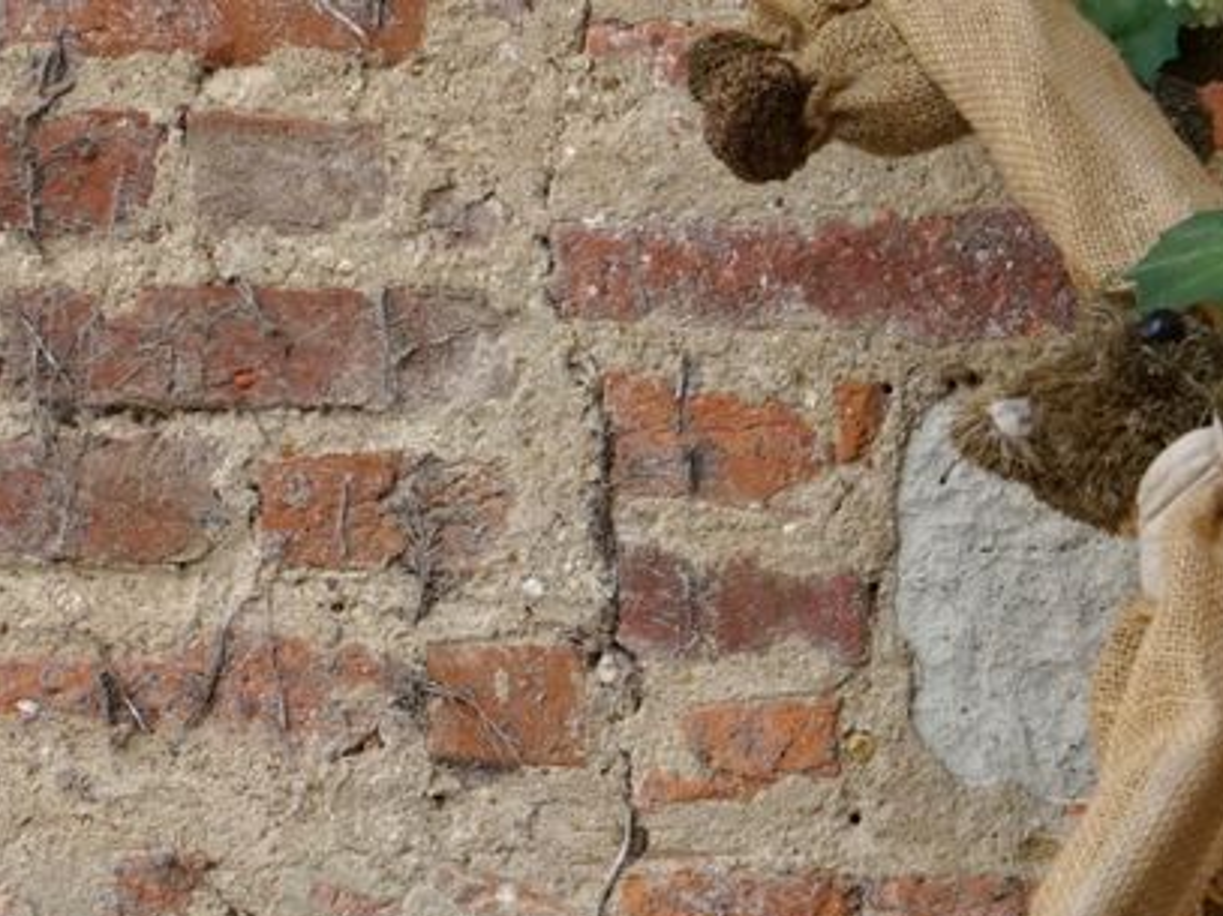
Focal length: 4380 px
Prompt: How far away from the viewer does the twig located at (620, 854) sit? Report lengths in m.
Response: I'd estimate 2.118 m.

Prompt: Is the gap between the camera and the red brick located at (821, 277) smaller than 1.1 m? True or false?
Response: False

